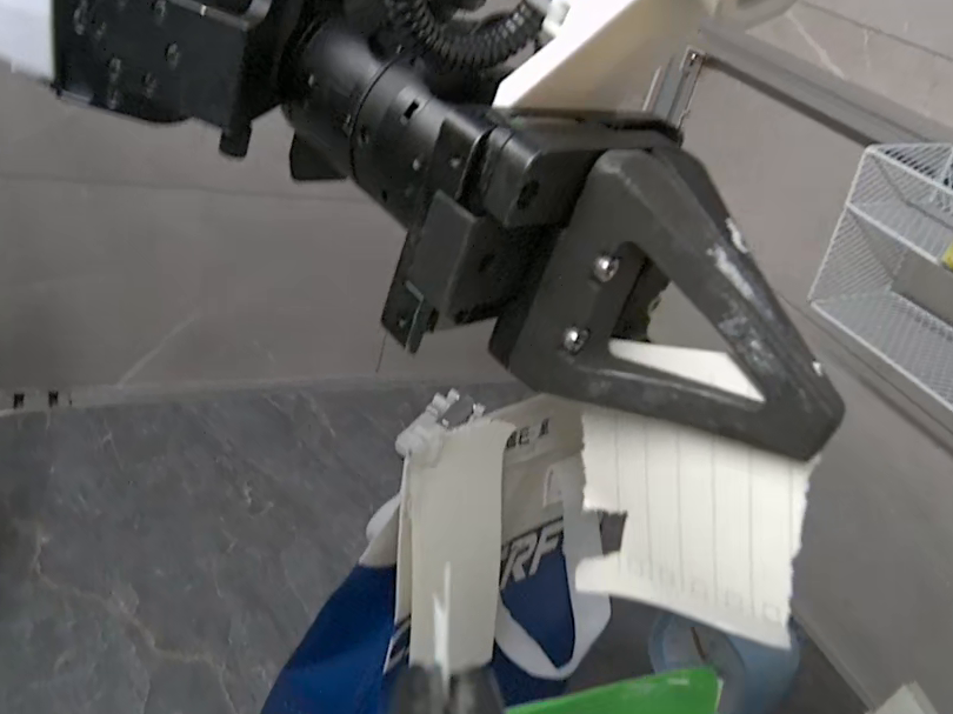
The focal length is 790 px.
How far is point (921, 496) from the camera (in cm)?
68.0
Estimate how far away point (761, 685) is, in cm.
57.9
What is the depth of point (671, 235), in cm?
18.7
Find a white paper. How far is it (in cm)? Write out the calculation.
Pixel: (707, 498)
Opposite edges: (587, 505), (796, 550)
Span in pixels = √((796 - 587)² + (550 - 505)²) = 214 px
Actual span ≈ 5.5 cm
Distance from the camera = focal length × actual span / span in pixels = 790 × 5.5 / 214 = 20.3 cm
